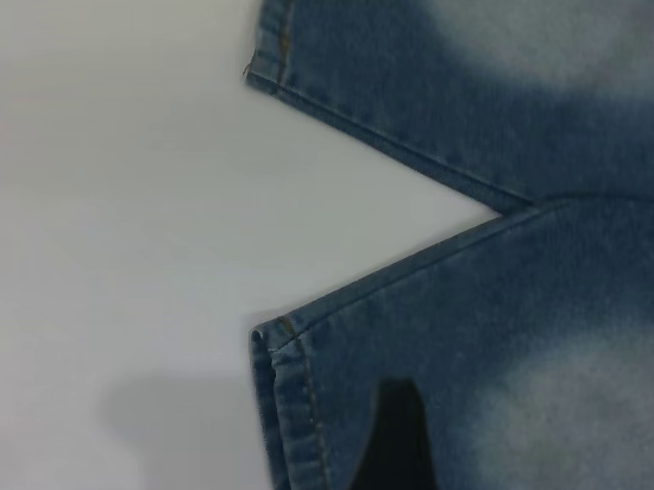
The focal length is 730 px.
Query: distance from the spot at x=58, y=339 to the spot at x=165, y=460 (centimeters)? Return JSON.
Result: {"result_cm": 6.7}
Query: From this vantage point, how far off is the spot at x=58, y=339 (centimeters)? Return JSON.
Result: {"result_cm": 30.2}
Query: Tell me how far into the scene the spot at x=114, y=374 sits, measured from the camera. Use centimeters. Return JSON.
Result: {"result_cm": 30.1}
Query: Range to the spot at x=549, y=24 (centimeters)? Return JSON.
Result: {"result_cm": 34.9}
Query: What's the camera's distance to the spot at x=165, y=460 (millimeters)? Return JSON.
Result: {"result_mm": 295}
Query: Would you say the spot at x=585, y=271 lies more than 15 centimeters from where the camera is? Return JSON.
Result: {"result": true}
